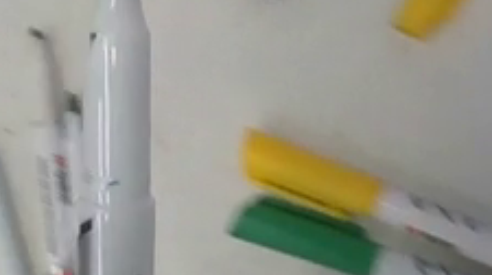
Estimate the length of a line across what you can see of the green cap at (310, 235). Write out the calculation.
Actual size ≈ 3.9 cm
Edges: (242, 213), (377, 257)
Size in the image = √((377 − 242)² + (257 − 213)²) = 142 px
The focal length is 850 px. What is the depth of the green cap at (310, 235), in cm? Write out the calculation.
Depth = focal length × actual size ÷ size in the image = 850 × 3.9 ÷ 142 = 23.3 cm
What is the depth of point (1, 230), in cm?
27.2
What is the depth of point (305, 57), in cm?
24.9
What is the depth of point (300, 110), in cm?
24.9
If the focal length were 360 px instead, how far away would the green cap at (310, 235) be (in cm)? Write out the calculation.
Depth = focal length × actual size ÷ size in the image = 360 × 3.9 ÷ 142 = 9.9 cm
